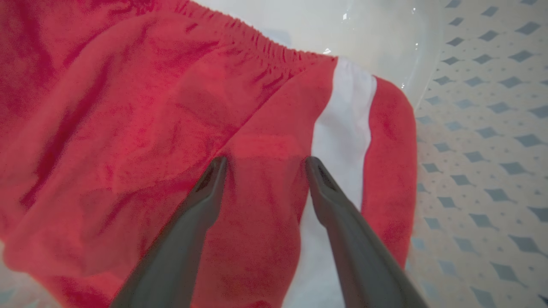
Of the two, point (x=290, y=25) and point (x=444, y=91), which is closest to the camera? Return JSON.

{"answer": "point (x=444, y=91)"}

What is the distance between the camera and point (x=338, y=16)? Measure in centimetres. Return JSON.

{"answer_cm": 12.9}

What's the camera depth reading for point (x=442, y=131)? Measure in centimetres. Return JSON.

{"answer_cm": 10.1}

